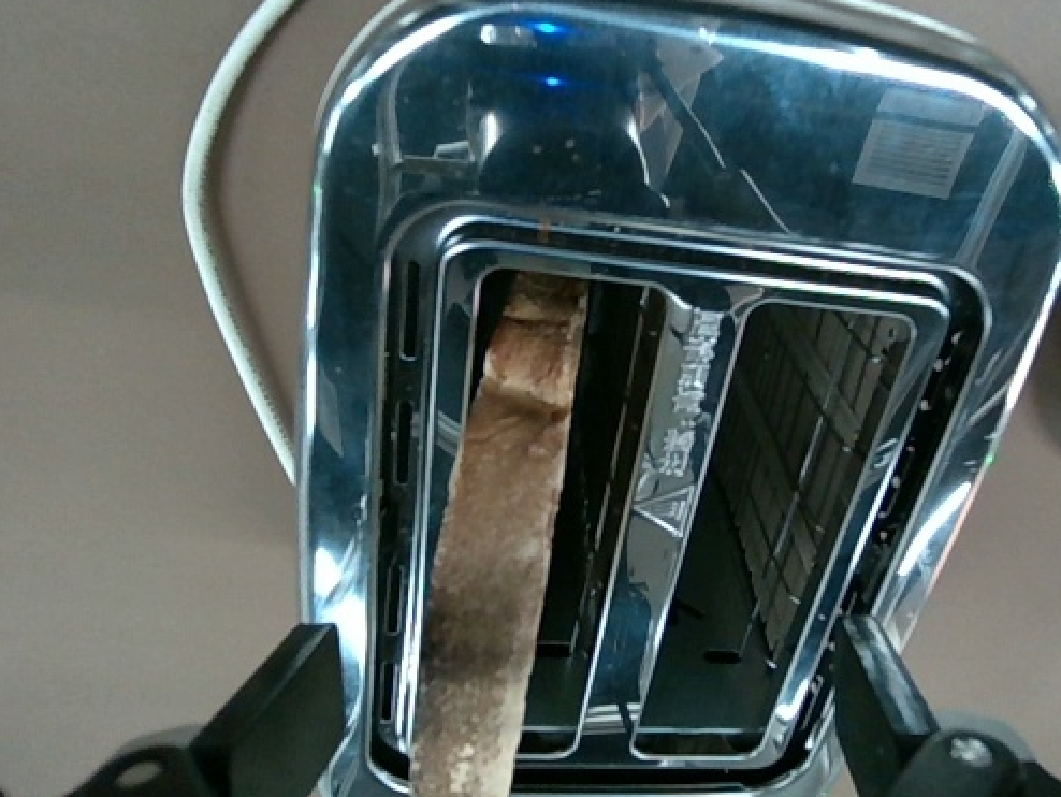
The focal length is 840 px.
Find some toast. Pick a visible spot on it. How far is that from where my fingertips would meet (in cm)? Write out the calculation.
Where the fingertips would meet: pixel (594, 637), depth ≈ 16.4 cm
Toast: pixel (501, 529), depth ≈ 13.8 cm
Ahead = object depth - fingertip depth = 13.8 - 16.4 = -2.6 cm
Right of the fingertips ≈ -1.4 cm
Down from the fingertips ≈ -2.8 cm
Total distance = √(ahead² + right² + down²) = √((-2.6)² + (-1.4)² + (-2.8)²) = 4.1 cm
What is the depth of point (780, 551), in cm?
21.8
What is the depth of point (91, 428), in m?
0.359
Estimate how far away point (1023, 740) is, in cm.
54.1
